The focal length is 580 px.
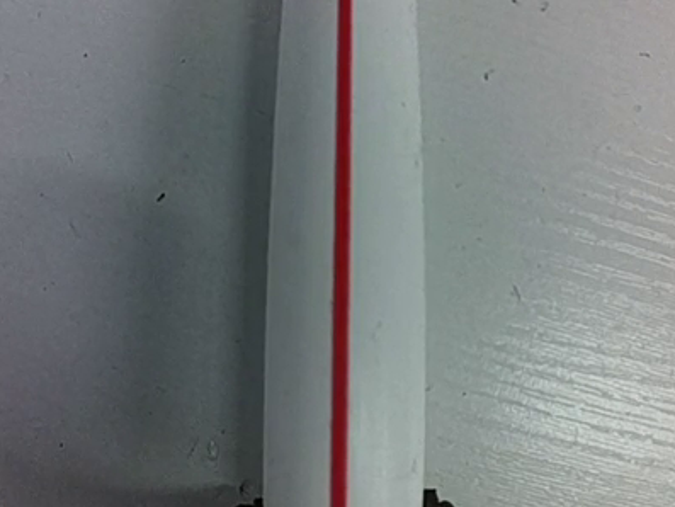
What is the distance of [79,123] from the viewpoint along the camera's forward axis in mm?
118

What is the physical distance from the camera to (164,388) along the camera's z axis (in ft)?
0.348

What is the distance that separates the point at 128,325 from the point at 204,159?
3.7 cm

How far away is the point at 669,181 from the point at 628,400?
0.152 ft

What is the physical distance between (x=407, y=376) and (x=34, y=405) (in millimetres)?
76

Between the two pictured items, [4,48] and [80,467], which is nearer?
[80,467]

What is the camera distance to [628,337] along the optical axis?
10.2cm

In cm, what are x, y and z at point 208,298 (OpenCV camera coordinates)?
(-2.5, 0.9, 10.9)

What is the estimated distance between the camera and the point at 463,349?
0.104 m

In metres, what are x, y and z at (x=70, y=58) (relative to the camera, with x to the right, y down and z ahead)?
(-0.063, -0.045, 0.122)

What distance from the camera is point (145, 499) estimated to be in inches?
4.02

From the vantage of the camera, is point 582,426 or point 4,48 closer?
point 582,426

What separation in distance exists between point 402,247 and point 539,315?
0.029 meters

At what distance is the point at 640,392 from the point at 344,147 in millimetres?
74

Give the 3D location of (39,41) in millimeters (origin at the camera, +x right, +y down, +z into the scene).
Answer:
(-74, -52, 124)

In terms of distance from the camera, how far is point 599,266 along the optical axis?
0.105m

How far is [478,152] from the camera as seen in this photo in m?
0.111

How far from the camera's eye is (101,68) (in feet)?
0.395

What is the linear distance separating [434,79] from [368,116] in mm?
19

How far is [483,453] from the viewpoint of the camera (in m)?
0.100
